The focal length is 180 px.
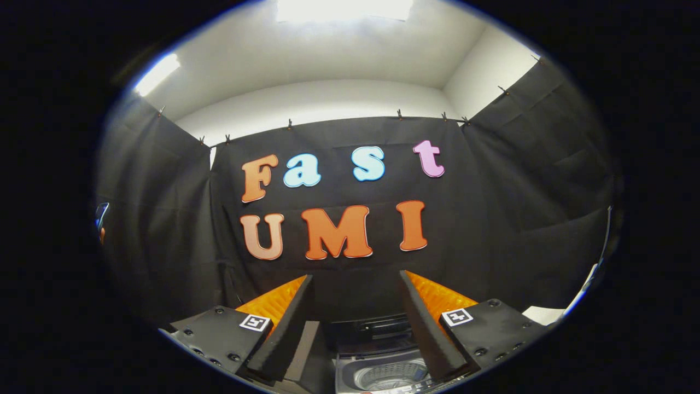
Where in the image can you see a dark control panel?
(377,327)

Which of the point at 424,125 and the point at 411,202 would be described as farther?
the point at 424,125

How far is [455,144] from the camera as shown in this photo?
3.556 feet

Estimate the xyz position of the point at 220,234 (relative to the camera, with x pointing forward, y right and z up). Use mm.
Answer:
(900, -904, -265)

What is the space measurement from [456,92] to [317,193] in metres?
2.220

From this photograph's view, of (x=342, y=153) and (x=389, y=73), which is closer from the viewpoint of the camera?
(x=342, y=153)

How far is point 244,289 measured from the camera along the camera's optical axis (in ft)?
2.855

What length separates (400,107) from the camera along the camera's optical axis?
61.87 inches

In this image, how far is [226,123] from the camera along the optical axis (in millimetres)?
1373

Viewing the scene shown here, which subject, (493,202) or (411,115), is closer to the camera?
(493,202)

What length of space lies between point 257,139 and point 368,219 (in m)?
1.003

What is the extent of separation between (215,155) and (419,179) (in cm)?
148.7

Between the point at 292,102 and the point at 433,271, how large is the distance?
2.084 m

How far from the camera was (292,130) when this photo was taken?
1.086m

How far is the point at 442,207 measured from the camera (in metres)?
0.984

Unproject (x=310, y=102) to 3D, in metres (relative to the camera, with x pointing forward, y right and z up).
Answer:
(1.497, -0.450, 1.141)

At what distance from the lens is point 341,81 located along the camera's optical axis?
1618 mm

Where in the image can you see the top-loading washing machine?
(383,366)

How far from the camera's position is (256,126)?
138.2 cm
